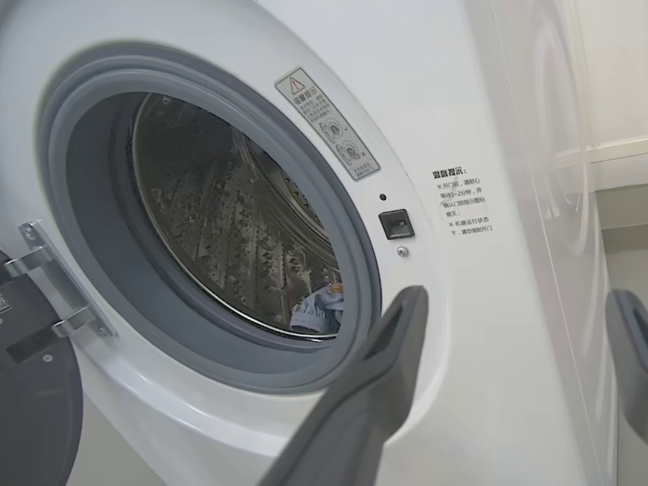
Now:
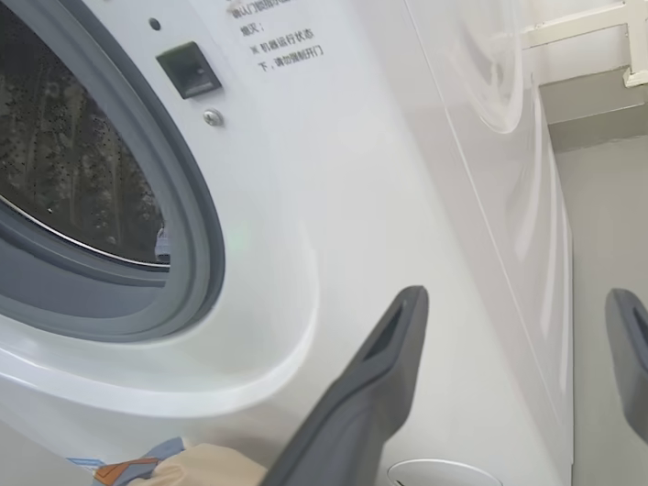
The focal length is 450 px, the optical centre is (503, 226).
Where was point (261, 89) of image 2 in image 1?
[448, 244]
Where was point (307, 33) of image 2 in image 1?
[485, 219]
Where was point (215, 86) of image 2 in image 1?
[411, 235]
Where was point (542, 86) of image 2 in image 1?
[596, 194]
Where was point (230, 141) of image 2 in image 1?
[410, 265]
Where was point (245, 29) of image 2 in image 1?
[448, 213]
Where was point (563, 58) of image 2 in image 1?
[616, 171]
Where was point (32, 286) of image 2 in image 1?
[206, 341]
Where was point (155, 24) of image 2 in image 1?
[383, 197]
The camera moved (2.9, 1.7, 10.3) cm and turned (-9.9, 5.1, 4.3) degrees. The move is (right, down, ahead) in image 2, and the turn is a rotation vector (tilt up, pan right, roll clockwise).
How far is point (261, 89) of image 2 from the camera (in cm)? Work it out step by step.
Same point in image 1: (448, 244)
Lens distortion: small
Without the rotation = (448, 244) rotated by (9.9, -5.1, -4.3) degrees = (405, 171)
Disparity in x = 405 - 261 = 144 px
Pixels from centre = 405 - 503 = -98 px
Depth = (focal length * move right - pixels from centre * move ahead) / disparity = (450 * 2.9 - (-98) * 10.3) / 144 = (1305 - (-1009.4)) / 144 = 2314.4 / 144 = 16.1 cm
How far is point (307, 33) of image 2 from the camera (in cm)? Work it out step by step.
Same point in image 1: (485, 219)
Lens distortion: small
Without the rotation = (485, 219) rotated by (9.9, -5.1, -4.3) degrees = (440, 143)
Disparity in x = 440 - 307 = 133 px
Pixels from centre = 440 - 503 = -63 px
Depth = (focal length * move right - pixels from centre * move ahead) / disparity = (450 * 2.9 - (-63) * 10.3) / 133 = (1305 - (-648.9)) / 133 = 1953.9 / 133 = 14.7 cm
